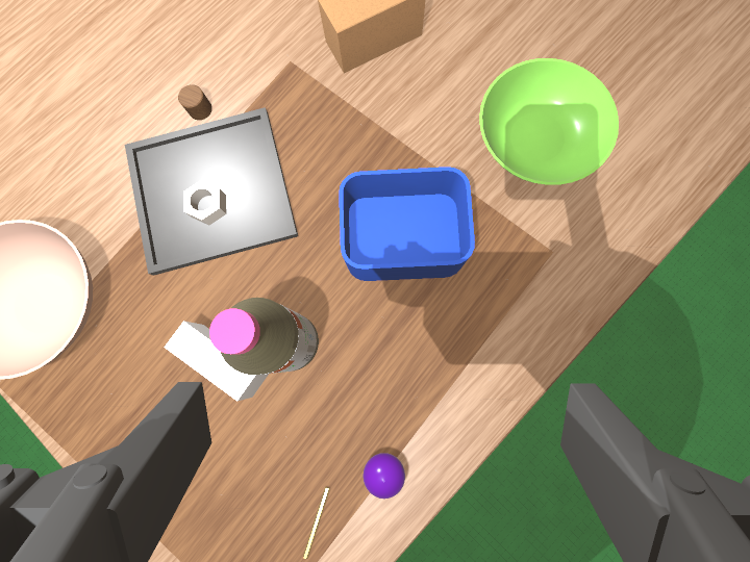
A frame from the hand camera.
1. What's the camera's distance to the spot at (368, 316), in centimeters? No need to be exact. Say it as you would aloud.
Forty-eight centimetres
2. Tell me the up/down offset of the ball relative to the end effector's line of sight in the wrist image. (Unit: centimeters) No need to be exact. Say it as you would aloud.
Down twenty-four centimetres
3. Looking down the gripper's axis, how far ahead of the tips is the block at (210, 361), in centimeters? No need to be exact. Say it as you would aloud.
Twenty-eight centimetres
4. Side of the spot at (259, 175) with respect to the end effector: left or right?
Left
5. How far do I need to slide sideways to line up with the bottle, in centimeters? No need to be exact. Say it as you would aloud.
Left eight centimetres
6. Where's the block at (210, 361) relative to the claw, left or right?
Left
